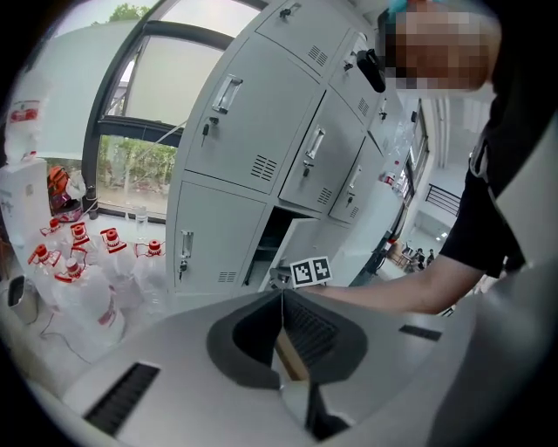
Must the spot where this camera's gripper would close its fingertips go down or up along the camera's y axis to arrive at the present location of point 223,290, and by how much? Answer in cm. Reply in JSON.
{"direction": "down", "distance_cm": 24.8}

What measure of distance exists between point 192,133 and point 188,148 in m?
0.04

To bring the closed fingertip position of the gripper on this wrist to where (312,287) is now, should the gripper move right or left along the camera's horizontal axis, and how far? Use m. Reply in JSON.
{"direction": "right", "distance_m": 0.079}

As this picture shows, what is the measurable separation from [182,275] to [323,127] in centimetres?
72.9

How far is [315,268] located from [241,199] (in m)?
0.29

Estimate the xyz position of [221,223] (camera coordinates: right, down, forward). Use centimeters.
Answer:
(-18.0, -0.3, 39.9)

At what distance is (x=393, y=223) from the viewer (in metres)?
1.71

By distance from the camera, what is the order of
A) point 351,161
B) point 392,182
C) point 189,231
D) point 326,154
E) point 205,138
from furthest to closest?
1. point 392,182
2. point 351,161
3. point 326,154
4. point 189,231
5. point 205,138

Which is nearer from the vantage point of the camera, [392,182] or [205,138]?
[205,138]

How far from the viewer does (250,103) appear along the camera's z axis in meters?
0.27

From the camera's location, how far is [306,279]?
30.9cm

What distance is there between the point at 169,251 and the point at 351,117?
832mm

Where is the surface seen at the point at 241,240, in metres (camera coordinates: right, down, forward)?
(-0.132, 0.059, 0.463)

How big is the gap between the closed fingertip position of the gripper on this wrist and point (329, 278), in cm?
25.5

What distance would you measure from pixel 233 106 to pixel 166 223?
0.37 metres

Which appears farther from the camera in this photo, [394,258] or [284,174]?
[394,258]

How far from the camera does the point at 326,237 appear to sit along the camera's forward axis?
69.2cm

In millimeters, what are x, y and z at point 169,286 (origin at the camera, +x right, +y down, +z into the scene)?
(-430, 248, 404)

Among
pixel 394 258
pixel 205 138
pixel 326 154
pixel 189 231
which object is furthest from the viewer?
pixel 394 258

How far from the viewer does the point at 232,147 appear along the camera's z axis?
311 millimetres

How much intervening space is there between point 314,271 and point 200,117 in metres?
0.47

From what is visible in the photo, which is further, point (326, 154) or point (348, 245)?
point (348, 245)

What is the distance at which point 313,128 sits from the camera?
0.36 metres

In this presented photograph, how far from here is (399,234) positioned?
6.443ft

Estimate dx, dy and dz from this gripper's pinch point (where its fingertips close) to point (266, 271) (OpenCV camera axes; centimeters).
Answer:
(-8.0, 22.7, 63.6)

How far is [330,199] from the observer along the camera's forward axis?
0.56m

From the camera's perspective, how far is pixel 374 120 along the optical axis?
17.67 inches
